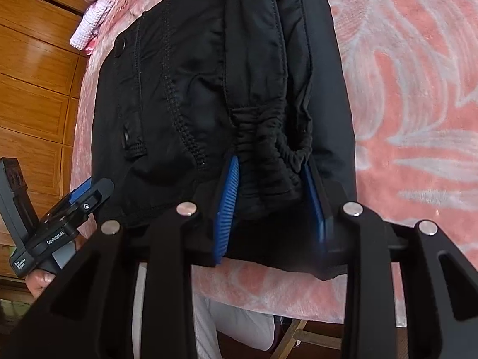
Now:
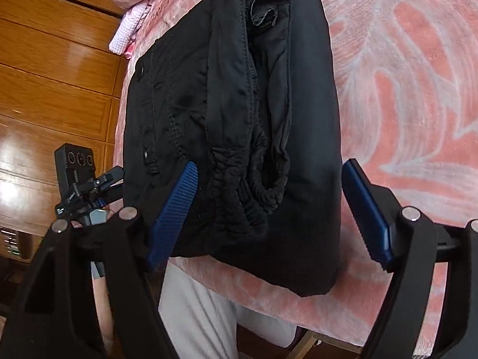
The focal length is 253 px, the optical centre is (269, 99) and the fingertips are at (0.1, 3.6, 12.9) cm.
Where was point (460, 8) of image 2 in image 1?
out of view
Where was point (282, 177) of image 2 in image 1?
[308, 136]
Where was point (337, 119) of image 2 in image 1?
[345, 92]
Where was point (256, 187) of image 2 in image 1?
[284, 148]
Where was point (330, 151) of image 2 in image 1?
[345, 120]
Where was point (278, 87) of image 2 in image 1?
[299, 51]
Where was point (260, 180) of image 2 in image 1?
[286, 142]
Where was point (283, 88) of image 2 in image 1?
[304, 52]
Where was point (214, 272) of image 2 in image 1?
[202, 273]
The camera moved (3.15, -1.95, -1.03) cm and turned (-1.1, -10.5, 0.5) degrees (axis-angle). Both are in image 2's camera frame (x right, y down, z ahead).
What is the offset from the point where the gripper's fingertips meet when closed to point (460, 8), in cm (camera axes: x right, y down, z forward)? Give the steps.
Same point in image 1: out of view, so can't triangulate
Depth ≈ 11.5 cm
Right of the camera ≈ 11.7 cm
Down from the camera ≈ -5.5 cm
From the fingertips = (right, down, depth) − fingertips = (11.7, -5.5, 11.5) − (0.1, 3.6, 12.9) = (11.6, -9.1, -1.4) cm
Would closing now pinch that exact spot? no
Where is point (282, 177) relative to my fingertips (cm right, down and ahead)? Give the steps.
Same point in image 1: (308, 136)
Lens distortion: small
Corrected for the turn = (308, 136) rotated by (1.1, 10.5, -0.5) degrees = (358, 132)
Parallax in x = 358 − 282 = 76 px
Pixels from centre = 358 − 269 = 89 px
Depth = (focal length × move right − pixels from centre × move ahead) ÷ parallax = (253 × 3.15 − 89 × (-1.03)) ÷ 76 = (796.95 − (-91.67)) ÷ 76 = 888.62 ÷ 76 = 11.7 cm
Right of the camera = (x − centre x) × depth ÷ focal length = (282 − 269) × 11.7 ÷ 253 = 0.6 cm
Down from the camera = (y − centre y) × depth ÷ focal length = (177 − 99) × 11.7 ÷ 253 = 3.6 cm
From the fingertips = (right, down, depth) − fingertips = (0.6, 3.6, 11.7) − (0.1, 3.6, 12.9) = (0.5, 0.0, -1.2) cm
Would closing now pinch that exact spot? yes
